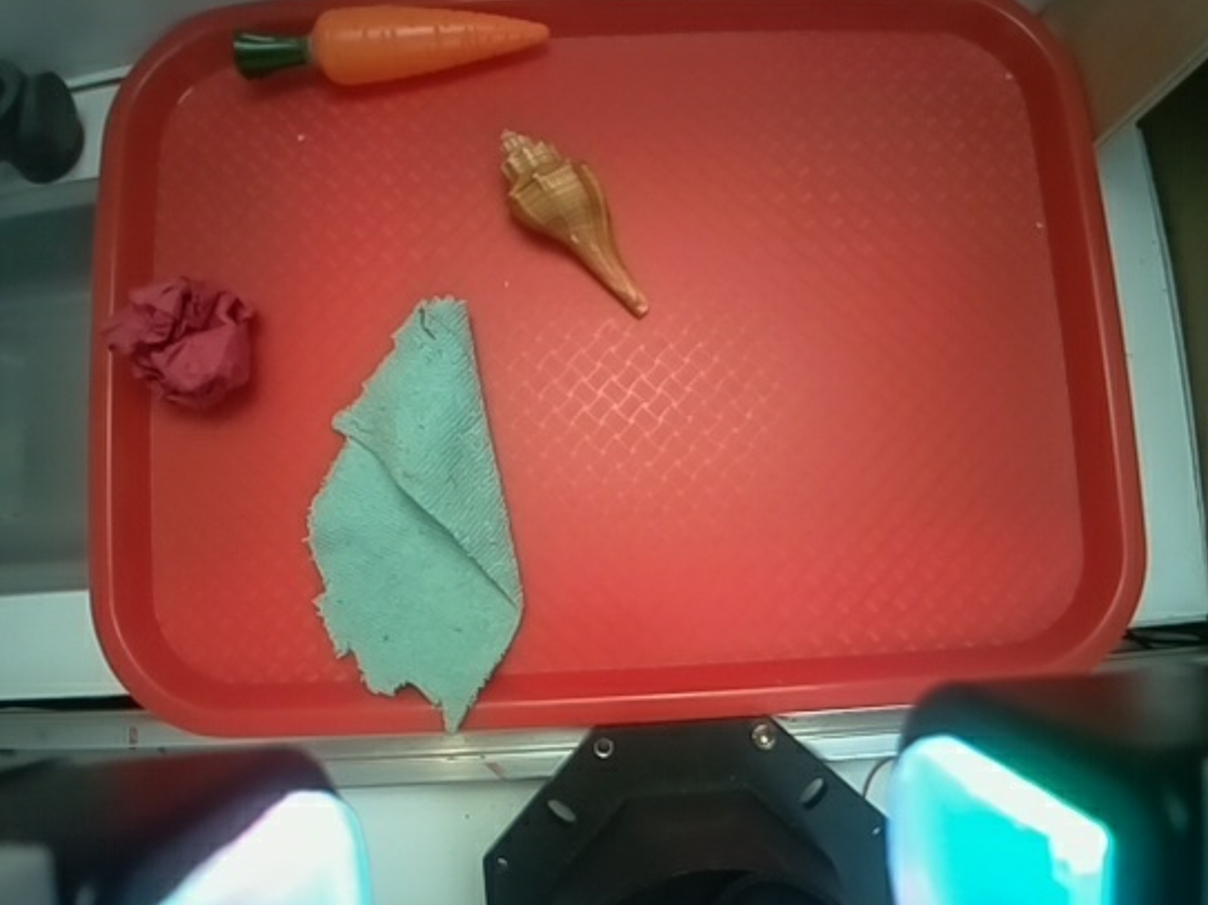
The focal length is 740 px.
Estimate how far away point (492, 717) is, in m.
0.275
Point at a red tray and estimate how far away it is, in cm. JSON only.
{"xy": [628, 657], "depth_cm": 28.3}
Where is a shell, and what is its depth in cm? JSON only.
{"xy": [568, 212], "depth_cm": 26.7}
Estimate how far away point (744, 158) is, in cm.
29.5
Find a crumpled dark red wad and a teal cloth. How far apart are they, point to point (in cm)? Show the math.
Crumpled dark red wad: pixel (183, 341), depth ≈ 25.6 cm
Teal cloth: pixel (417, 543), depth ≈ 27.7 cm
Offset in the image plane ≈ 10.9 cm
Depth offset = 27.7 - 25.6 = 2.1 cm
Straight-line distance = sqrt(offset in the image plane^2 + depth offset^2) = sqrt(10.9^2 + 2.1^2) = 11.1 cm
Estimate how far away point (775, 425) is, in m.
0.289
